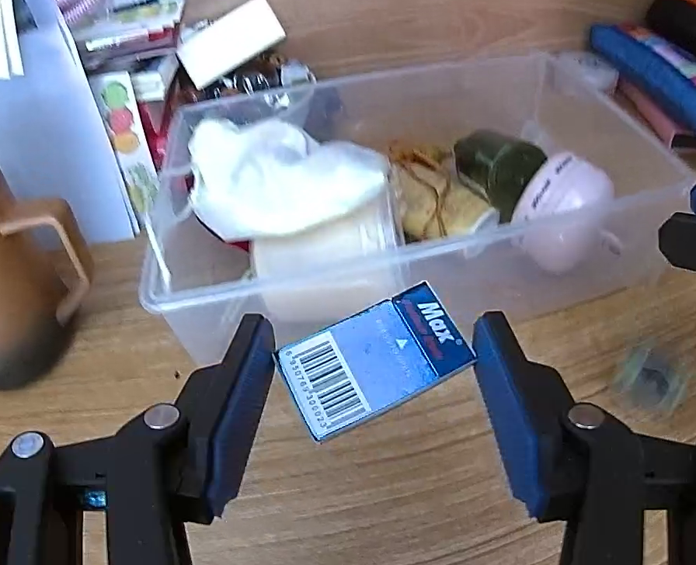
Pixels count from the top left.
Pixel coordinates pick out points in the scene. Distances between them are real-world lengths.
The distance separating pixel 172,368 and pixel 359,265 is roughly 13 centimetres.
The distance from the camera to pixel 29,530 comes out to 5 centimetres.
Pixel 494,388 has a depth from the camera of 10 centimetres.
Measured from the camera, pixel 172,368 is 24 centimetres away.
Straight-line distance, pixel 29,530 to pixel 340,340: 9 centimetres.
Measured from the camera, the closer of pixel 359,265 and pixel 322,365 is pixel 322,365.
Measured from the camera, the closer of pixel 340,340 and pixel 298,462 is pixel 340,340.
